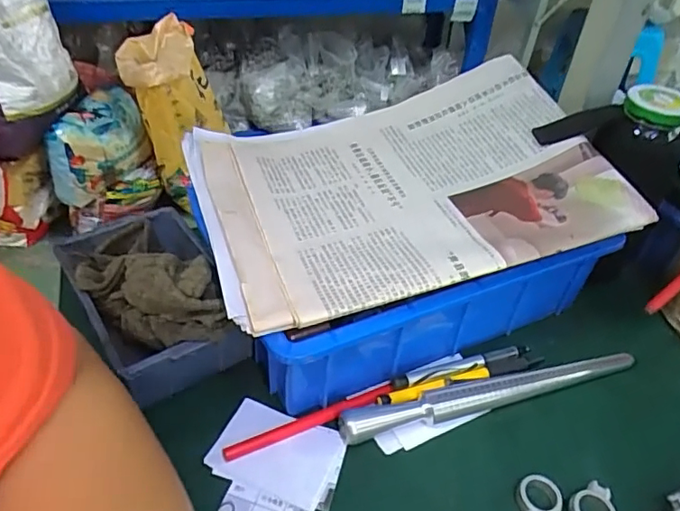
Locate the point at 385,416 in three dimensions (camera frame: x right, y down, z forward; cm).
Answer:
(3.0, 10.7, 35.5)

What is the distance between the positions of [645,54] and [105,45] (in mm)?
2014

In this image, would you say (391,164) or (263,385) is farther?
(391,164)

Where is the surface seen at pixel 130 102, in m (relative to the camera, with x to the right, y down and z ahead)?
(-0.721, -0.526, 1.831)

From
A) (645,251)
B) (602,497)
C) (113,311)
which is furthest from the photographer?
(645,251)

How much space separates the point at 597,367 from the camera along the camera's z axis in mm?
404

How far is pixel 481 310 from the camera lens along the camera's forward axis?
37.9 cm

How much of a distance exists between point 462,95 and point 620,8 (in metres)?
0.12

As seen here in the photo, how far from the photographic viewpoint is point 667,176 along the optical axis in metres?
0.41

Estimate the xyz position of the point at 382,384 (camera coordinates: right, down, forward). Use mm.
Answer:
(31, 92, 382)

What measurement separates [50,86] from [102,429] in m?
1.75

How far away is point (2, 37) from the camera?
1608mm

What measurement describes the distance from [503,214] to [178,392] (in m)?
0.26

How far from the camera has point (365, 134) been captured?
0.45 m

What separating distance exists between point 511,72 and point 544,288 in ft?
0.59

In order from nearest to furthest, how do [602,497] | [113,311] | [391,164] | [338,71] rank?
[602,497], [113,311], [391,164], [338,71]

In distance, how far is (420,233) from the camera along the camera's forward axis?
1.205ft

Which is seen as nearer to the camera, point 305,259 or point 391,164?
point 305,259

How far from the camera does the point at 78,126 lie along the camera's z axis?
5.396 ft

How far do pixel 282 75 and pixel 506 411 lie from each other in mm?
1916

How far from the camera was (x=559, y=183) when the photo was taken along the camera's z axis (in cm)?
38.5

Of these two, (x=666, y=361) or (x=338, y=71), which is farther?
(x=338, y=71)

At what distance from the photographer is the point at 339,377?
36.7 centimetres
